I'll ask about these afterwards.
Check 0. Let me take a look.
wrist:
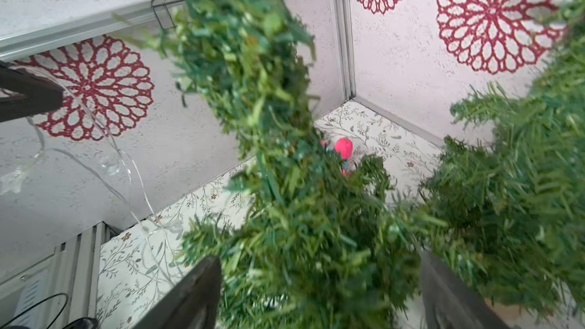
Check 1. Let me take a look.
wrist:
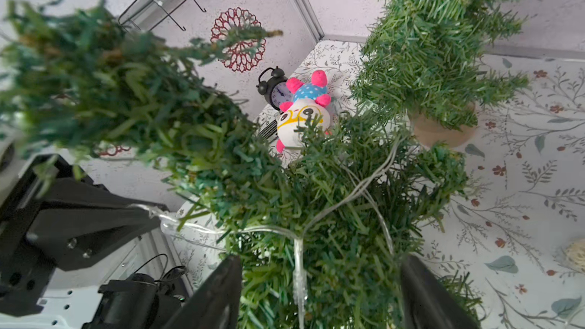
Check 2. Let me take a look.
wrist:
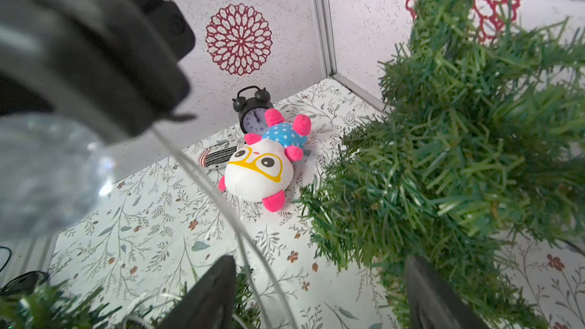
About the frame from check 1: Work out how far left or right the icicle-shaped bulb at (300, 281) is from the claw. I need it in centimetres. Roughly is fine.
left: 1 centimeter

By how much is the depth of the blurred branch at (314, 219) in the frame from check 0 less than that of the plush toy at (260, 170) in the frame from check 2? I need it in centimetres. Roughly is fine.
31 centimeters

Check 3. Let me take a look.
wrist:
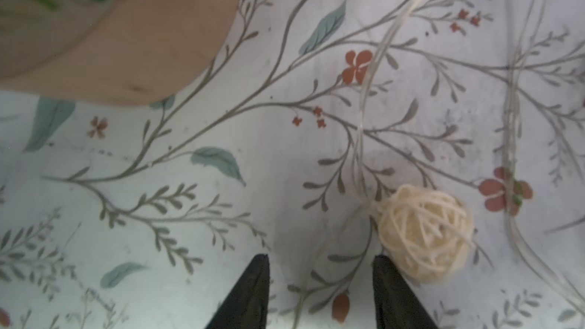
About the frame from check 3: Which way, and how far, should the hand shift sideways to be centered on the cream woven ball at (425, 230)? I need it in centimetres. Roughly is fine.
right: 3 centimeters

